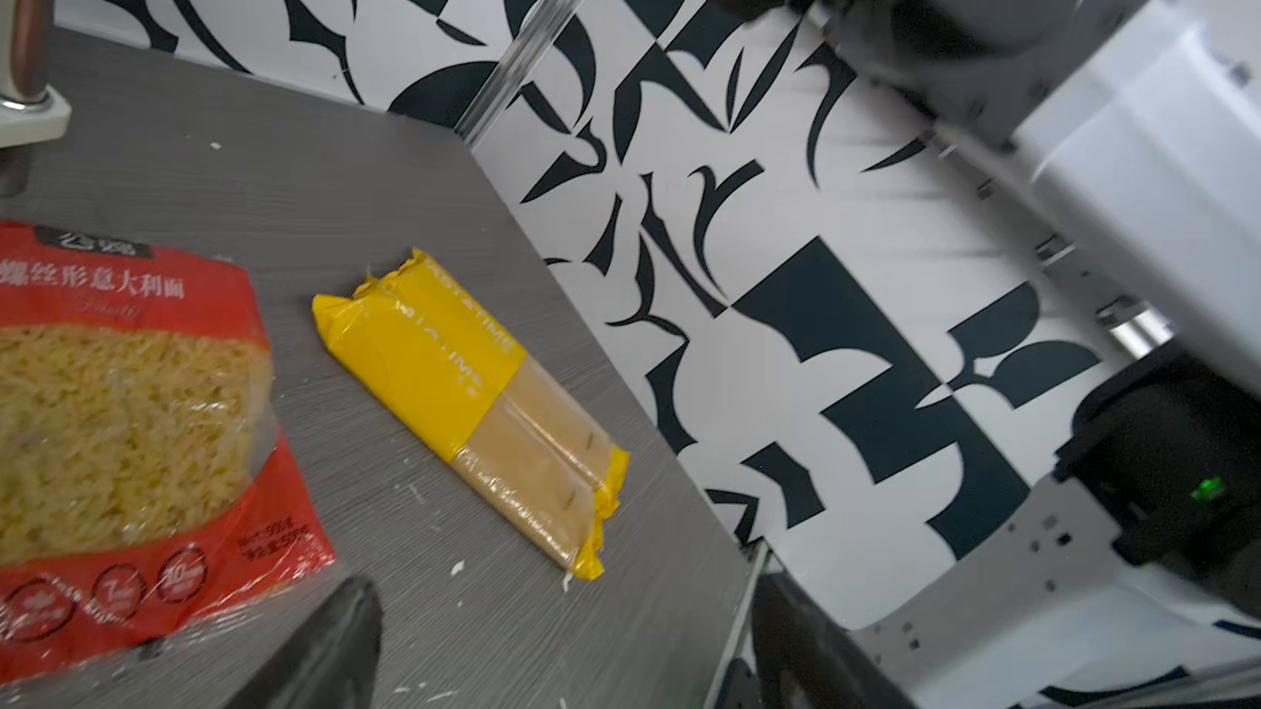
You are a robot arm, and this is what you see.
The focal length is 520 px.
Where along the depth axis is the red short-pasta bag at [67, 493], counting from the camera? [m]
0.222 m
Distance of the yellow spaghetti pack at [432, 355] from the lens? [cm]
44.0 cm
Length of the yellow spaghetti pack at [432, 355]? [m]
0.293 m
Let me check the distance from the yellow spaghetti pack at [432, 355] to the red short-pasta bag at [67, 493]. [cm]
24.5 cm
